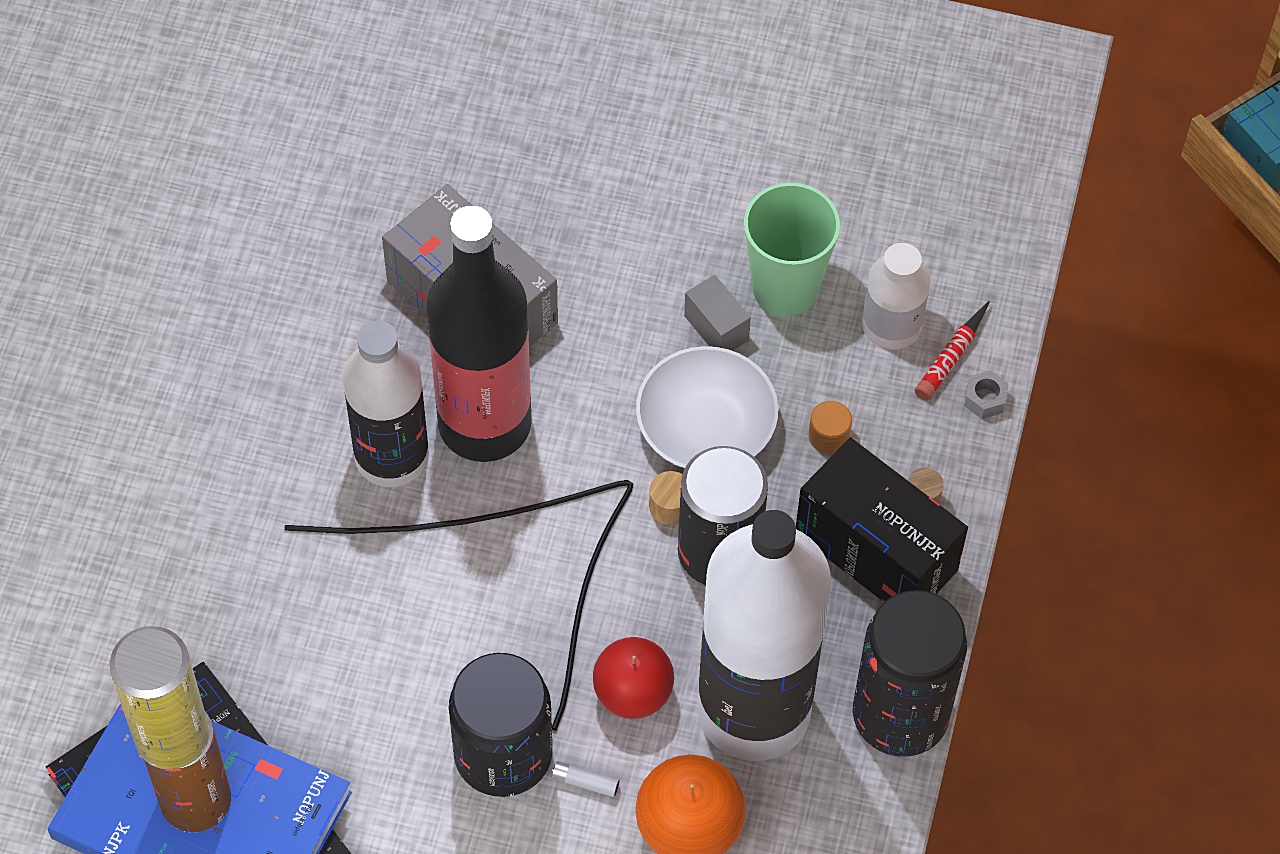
1. The battery at (585, 778) — depth, in m?
2.38 m
2. the block at (717, 315) further from lens than the bottle at (762, 638)
True or false?
true
3. How far from the block at (717, 315) is the cylinder at (829, 426), in m?
0.13 m
4. What's the depth of the cylinder at (829, 426) in this frame, in m?
2.51 m
